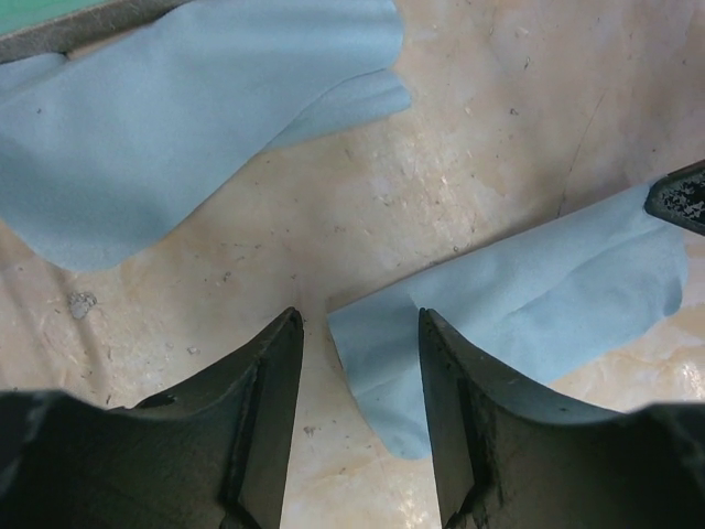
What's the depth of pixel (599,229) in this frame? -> about 15.4 cm
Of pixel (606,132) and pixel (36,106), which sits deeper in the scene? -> pixel (606,132)
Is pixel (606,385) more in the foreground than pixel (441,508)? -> no
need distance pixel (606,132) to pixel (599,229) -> about 4.0 cm
